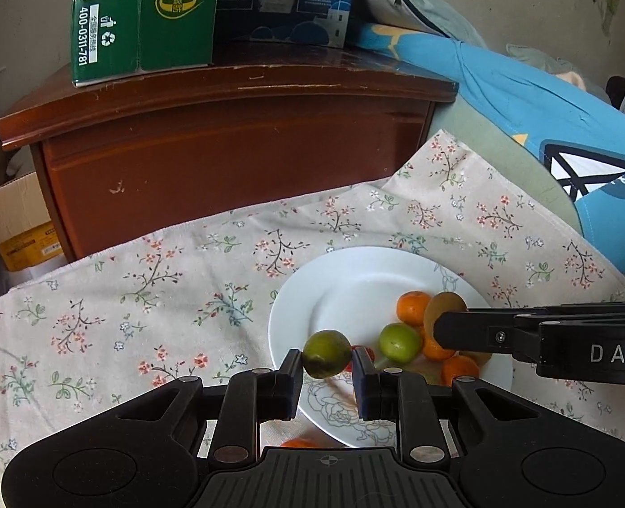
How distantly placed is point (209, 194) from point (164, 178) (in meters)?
0.05

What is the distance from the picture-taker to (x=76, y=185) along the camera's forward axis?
0.24m

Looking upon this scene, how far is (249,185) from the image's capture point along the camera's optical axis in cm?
34.2

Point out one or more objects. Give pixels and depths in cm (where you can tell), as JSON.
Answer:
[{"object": "green carton", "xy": [141, 19], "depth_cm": 17.7}, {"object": "floral tablecloth", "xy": [149, 289], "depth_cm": 27.0}, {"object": "orange", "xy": [302, 443]}, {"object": "green fruit", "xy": [326, 352], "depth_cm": 14.4}, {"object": "brown wooden cabinet", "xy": [239, 145], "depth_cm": 30.4}, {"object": "white plate", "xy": [338, 289], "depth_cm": 29.1}]

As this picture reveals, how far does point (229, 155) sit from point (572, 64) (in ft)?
5.19

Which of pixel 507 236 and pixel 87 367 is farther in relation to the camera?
pixel 507 236

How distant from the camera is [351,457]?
0.06 meters

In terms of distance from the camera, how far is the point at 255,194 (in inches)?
13.95

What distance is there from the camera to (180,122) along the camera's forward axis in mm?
256

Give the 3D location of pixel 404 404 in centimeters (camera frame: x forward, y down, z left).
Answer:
(7.9, 3.9, -2.4)

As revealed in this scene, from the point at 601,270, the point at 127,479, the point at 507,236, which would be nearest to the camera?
the point at 127,479

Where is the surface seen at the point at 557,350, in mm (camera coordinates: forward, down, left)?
(88, 32, -83)

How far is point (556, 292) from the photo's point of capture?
0.998ft

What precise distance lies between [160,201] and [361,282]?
0.20m

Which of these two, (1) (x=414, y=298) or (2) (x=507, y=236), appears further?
(2) (x=507, y=236)

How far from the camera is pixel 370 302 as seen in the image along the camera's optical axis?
0.941ft

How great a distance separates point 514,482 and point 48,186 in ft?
1.13

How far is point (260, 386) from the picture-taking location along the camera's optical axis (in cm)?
10.1
